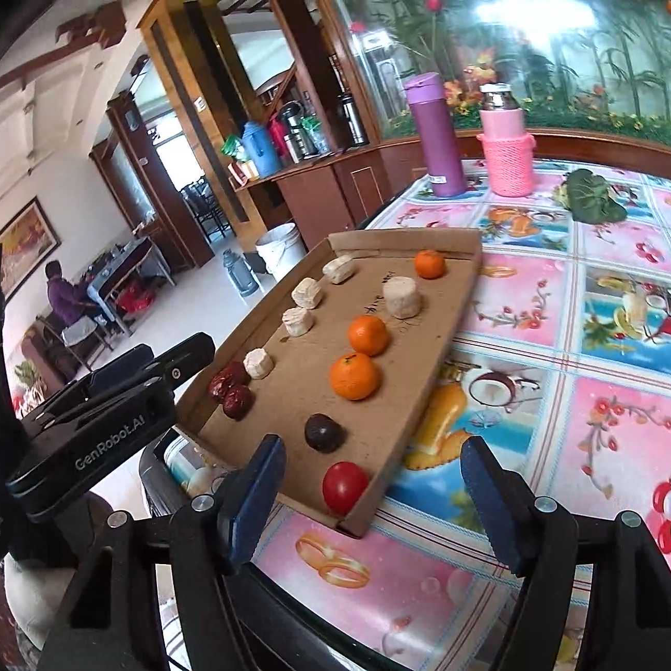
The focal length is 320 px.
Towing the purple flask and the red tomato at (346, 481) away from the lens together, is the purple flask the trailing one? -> no
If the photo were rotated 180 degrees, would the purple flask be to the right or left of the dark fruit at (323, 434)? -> left
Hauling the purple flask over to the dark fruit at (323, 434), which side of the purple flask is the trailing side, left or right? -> right
